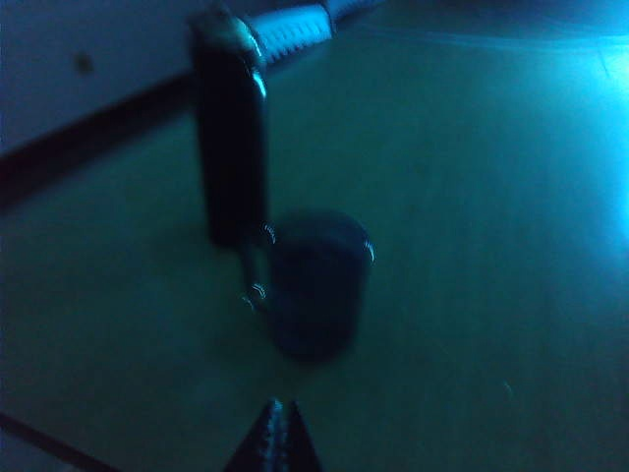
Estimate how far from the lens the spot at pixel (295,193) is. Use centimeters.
56.5 centimeters
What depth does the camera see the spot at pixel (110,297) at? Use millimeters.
409 millimeters
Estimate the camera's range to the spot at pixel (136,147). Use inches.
25.7 inches
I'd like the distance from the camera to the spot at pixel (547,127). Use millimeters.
753 millimeters
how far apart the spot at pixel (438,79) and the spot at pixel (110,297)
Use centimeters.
78.4 centimeters
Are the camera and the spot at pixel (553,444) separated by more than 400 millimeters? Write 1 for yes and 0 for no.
0
